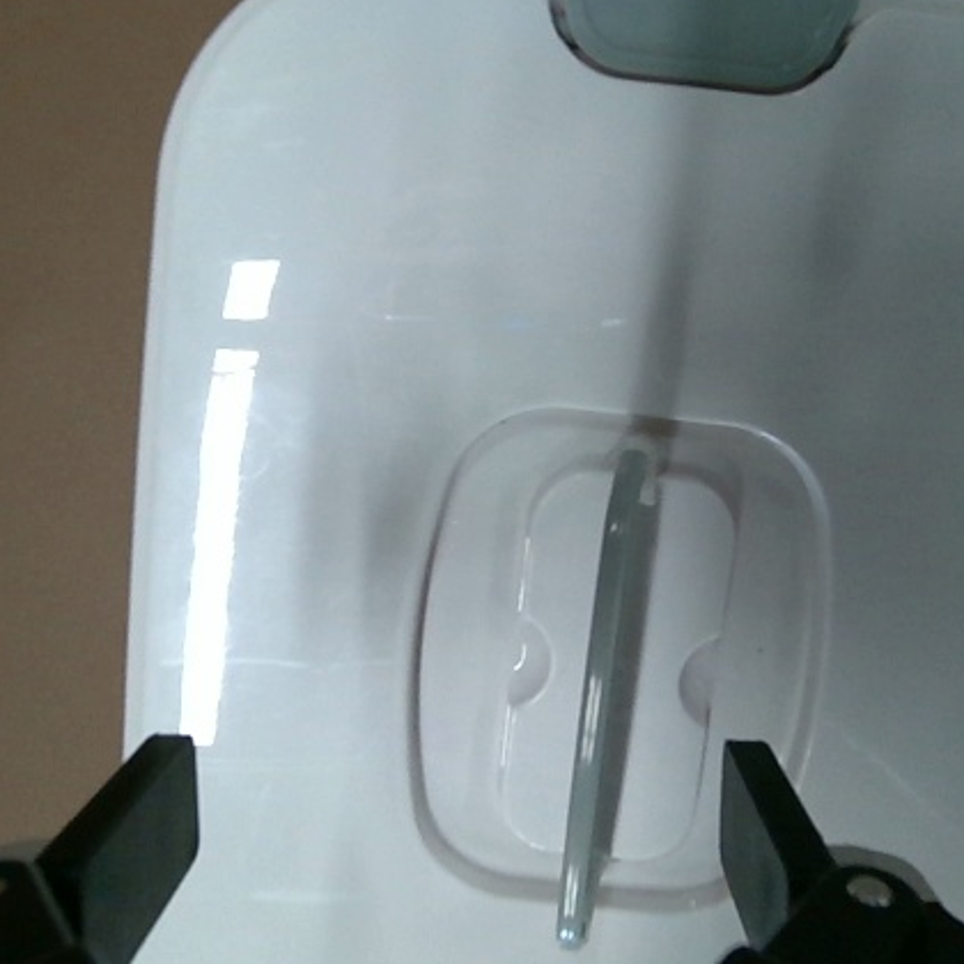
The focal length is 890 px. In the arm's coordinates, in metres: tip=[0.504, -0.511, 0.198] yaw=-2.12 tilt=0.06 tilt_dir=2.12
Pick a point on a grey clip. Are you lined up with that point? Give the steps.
Grey clip: at (710, 8)
Spot straight below the gripper: (484, 635)
Gap right in the image ≈ 0.055 m
Gap up in the image ≈ 0.149 m
Image right, in the arm's axes = (cos(yaw), sin(yaw)) = (cos(-2.12), sin(-2.12)) = (-0.522, -0.853)
Image up, in the arm's axes = (-sin(yaw), cos(yaw)) = (0.853, -0.522)
Move = gap right * image right + gap up * image up = 0.055 * (-0.522, -0.853) + 0.149 * (0.853, -0.522) = (0.098, -0.125) m
New position = tip + move = (0.504, -0.511) + (0.098, -0.125) = (0.602, -0.636) m
Length of the move = sqrt(0.098^2 + (-0.125)^2) = 0.159 m
Lined up (within 0.02 m)? 0.159 >= 0.02, so no
